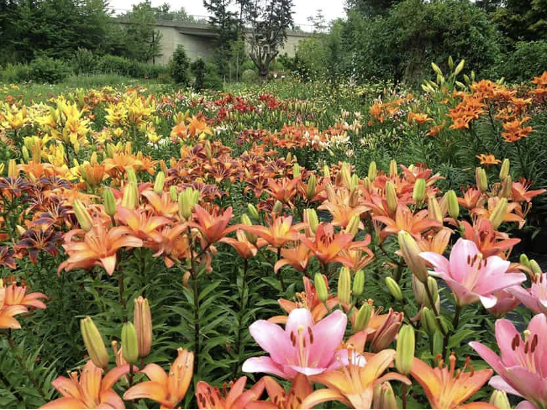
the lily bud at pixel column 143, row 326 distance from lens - 0.930 m.
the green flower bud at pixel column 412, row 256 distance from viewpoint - 0.982 m.
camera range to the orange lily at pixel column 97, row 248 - 1.079 m.
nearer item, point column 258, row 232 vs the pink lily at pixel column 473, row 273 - The pink lily at pixel column 473, row 273.
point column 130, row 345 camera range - 0.886 m.
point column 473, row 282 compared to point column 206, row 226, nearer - Point column 473, row 282.
